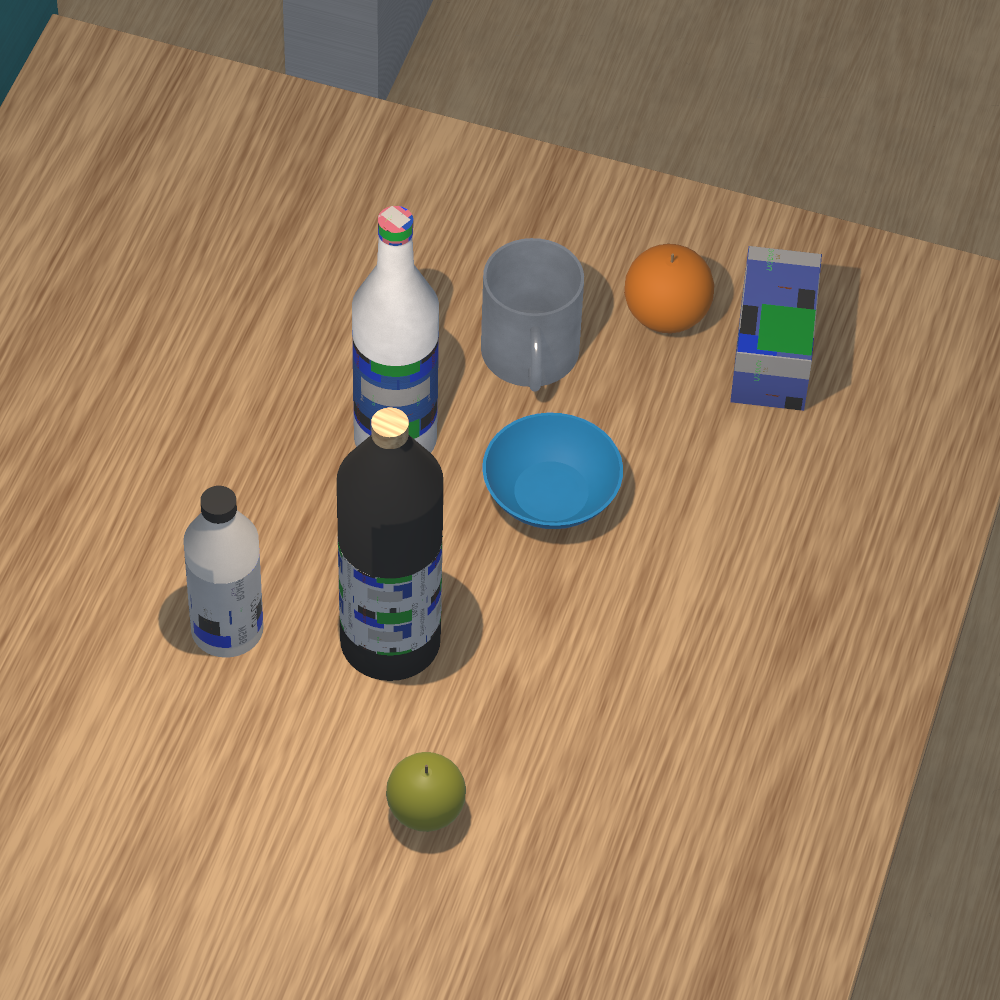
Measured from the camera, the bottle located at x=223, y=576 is 2.91 m away.
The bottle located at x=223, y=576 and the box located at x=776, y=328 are 0.58 m apart.
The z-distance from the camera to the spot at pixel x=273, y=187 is 3.33 m.
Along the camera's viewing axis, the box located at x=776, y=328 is 3.15 m out.
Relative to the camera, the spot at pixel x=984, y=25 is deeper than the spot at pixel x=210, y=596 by 1.63 m.
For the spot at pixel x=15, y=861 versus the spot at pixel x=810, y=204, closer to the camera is the spot at pixel x=15, y=861.
